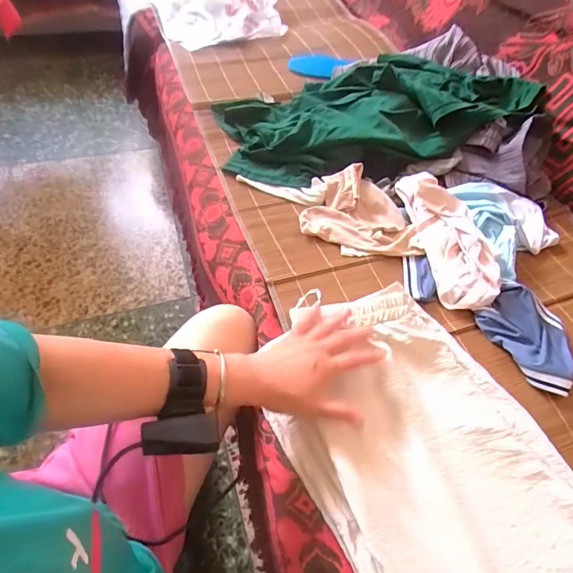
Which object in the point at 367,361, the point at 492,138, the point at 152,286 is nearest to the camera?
the point at 367,361

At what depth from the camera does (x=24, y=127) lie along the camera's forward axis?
4.614 ft

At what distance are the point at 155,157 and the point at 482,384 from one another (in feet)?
4.213

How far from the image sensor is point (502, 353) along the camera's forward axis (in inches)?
21.80

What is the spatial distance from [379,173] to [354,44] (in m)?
0.604

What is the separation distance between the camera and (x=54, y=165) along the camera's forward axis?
133.9cm

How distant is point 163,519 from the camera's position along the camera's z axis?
1.451 ft

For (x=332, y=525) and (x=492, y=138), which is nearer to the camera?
(x=332, y=525)

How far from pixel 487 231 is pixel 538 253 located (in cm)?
9.1

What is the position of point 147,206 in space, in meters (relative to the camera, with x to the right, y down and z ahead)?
(-0.452, -0.261, 1.293)

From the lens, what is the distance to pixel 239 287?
0.607 metres

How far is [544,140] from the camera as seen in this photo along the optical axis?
0.779 metres

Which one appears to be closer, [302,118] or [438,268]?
[438,268]

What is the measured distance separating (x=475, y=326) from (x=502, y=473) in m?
0.202

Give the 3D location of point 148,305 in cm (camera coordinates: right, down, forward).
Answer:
(-37.0, 5.0, 106.6)

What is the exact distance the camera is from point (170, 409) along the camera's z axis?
377mm

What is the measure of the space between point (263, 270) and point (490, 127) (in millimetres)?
529

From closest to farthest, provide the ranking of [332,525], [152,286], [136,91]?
1. [332,525]
2. [152,286]
3. [136,91]

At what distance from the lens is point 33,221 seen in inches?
47.17

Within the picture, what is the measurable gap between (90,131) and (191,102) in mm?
801

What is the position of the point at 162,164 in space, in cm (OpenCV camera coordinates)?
(-43.2, -42.7, 138.9)

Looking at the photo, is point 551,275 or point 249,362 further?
point 551,275

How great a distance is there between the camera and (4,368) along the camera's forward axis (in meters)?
0.275
